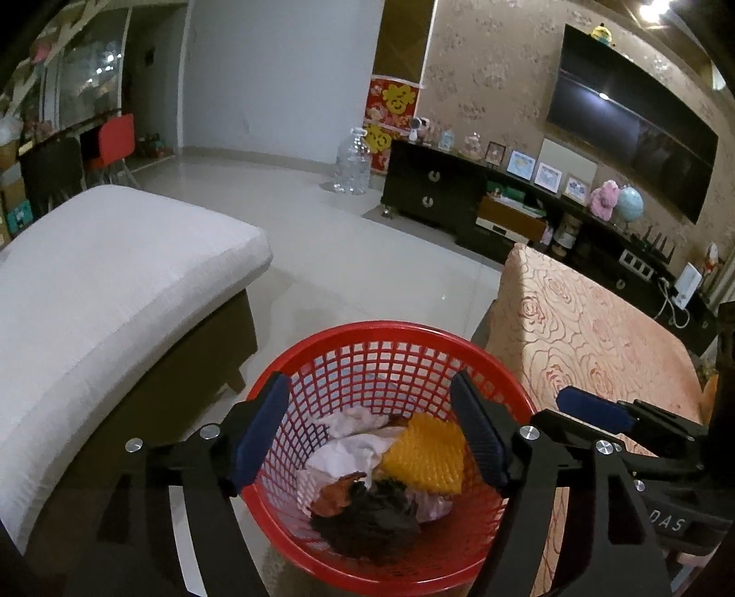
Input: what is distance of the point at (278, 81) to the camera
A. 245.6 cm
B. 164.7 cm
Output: B. 164.7 cm
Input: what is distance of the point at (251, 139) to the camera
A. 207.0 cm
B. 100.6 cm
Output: A. 207.0 cm
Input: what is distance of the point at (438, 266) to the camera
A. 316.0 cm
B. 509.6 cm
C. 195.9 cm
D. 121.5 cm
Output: D. 121.5 cm
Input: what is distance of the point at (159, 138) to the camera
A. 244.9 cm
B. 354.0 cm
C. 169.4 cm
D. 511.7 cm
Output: A. 244.9 cm
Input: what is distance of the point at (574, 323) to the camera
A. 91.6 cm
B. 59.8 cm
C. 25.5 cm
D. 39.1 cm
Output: D. 39.1 cm
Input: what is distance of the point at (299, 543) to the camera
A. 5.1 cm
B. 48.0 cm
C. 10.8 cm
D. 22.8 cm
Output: C. 10.8 cm
